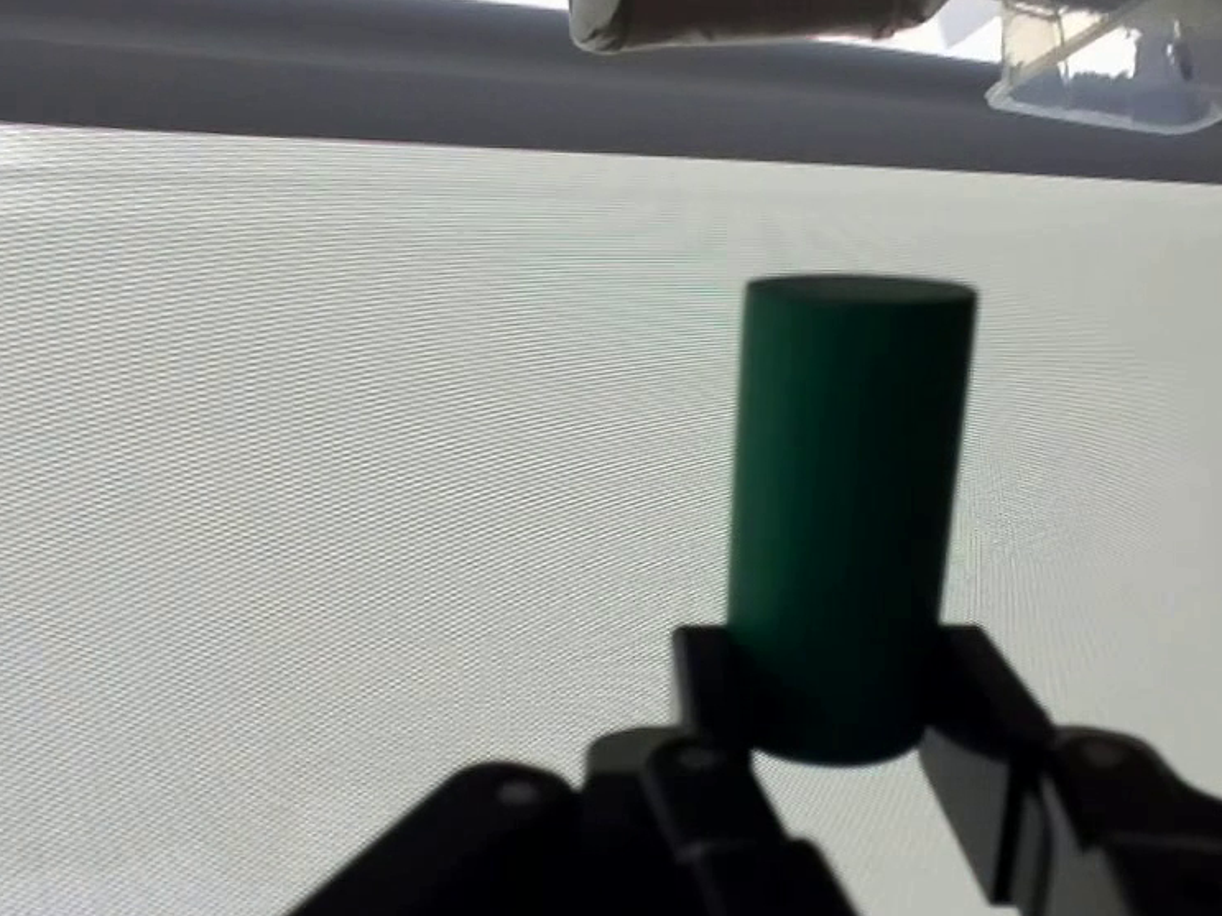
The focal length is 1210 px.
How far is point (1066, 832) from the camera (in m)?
0.117
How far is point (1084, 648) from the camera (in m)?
0.848
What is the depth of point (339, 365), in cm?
63.9
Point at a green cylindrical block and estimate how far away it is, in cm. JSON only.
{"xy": [854, 337], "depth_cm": 13.5}
